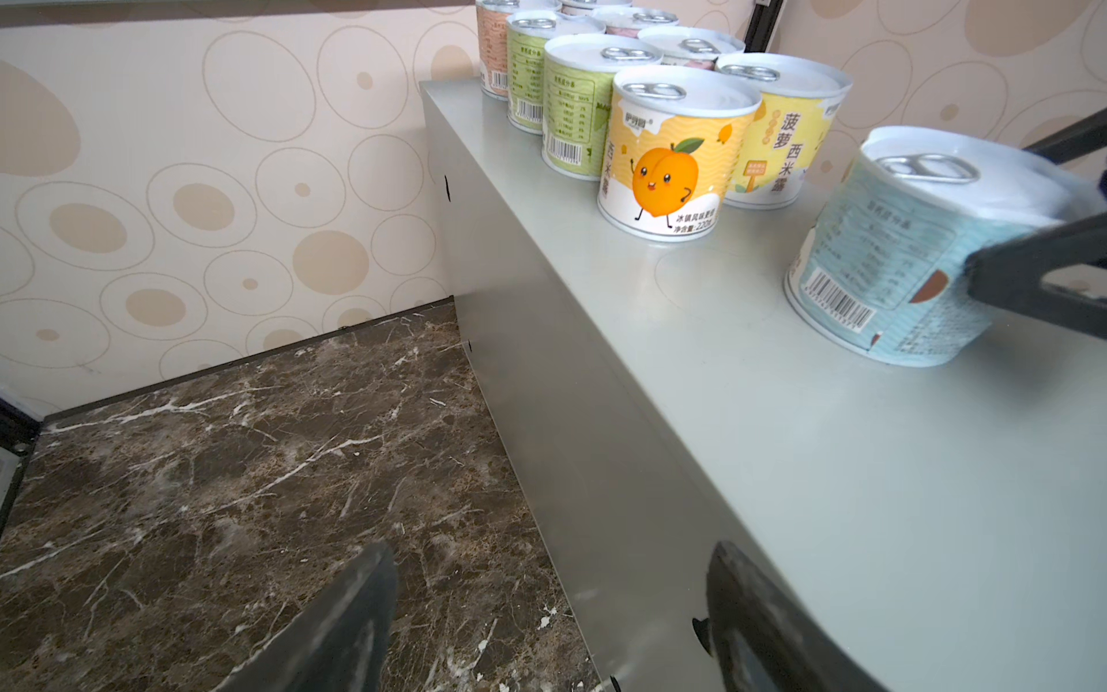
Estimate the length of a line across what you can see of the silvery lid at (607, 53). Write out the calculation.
Real size ≈ 7.4 cm
Edge pixels: (545, 53), (659, 53)
Apparent size = 659 − 545 = 114 px
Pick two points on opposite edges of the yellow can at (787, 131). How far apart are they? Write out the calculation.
Real size ≈ 8.9 cm
Edge pixels: (782, 55), (792, 201)
Apparent size = √((792 − 782)² + (201 − 55)²) = 146 px
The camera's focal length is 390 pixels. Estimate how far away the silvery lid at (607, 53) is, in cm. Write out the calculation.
Distance = focal length × real size / apparent size = 390 × 7.4 / 114 = 25.3 cm
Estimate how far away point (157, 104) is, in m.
0.413
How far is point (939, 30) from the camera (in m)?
0.495
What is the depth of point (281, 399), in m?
0.553
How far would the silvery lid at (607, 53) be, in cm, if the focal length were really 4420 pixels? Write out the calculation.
Distance = focal length × real size / apparent size = 4420 × 7.4 / 114 = 286.9 cm
